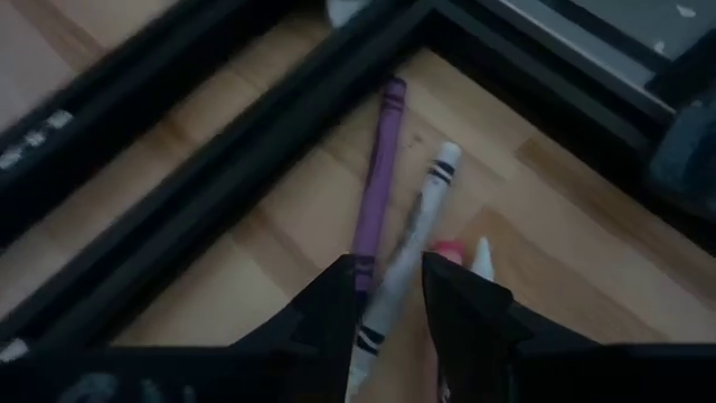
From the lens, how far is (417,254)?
122 millimetres

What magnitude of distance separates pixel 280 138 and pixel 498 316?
3.43 inches

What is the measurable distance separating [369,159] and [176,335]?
89 mm

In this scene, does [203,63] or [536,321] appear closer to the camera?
[536,321]

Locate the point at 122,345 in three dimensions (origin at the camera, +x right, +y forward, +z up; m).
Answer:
(-0.078, 0.117, -0.046)

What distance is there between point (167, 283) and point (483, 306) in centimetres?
10.2

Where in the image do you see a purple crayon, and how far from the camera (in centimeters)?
(376, 168), 13.0 centimeters

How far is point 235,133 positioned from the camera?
0.394 feet

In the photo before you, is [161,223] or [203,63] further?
[203,63]

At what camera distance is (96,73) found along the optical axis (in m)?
0.128

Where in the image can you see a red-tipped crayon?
(450, 252)

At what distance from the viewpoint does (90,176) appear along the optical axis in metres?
0.134

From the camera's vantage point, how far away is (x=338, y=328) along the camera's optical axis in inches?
2.58

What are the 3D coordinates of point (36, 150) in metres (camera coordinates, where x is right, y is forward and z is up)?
(-0.109, 0.120, 0.018)

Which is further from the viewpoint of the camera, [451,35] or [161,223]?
[451,35]

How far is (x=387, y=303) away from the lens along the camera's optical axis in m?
0.119

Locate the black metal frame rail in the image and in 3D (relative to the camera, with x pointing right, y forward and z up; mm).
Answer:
(280, 123), at (-27, 123, 27)

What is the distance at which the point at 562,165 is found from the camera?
133 mm

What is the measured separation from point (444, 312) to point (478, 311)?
0.052 feet

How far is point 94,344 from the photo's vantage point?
0.112 m
